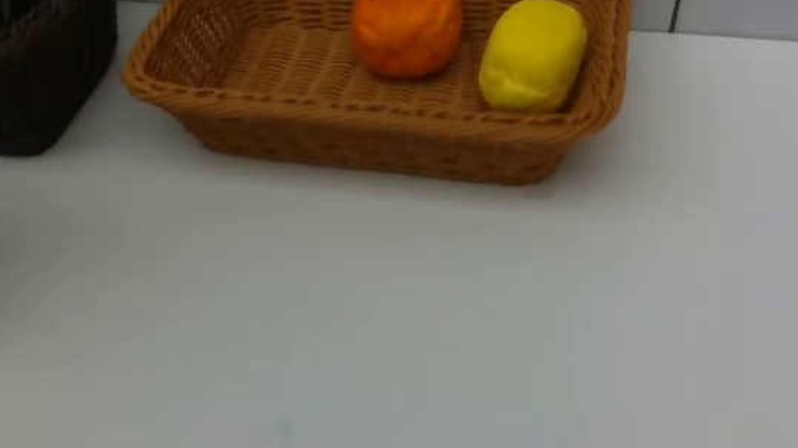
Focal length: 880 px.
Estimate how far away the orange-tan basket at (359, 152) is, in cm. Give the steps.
Actual size ≈ 29.7 cm
Edge pixels: (136, 43), (624, 71)
Size in the image = √((624 - 136)² + (71 - 43)²) = 489 px
Depth = focal length × actual size / size in the image = 880 × 29.7 / 489 = 53.4 cm
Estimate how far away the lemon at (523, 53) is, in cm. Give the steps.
Actual size ≈ 5.6 cm
Edge pixels: (487, 44), (578, 69)
Size in the image = √((578 - 487)² + (69 - 44)²) = 94 px
Depth = focal length × actual size / size in the image = 880 × 5.6 / 94 = 52.4 cm
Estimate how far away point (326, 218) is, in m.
0.545
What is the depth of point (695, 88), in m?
0.598
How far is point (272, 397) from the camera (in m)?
0.457
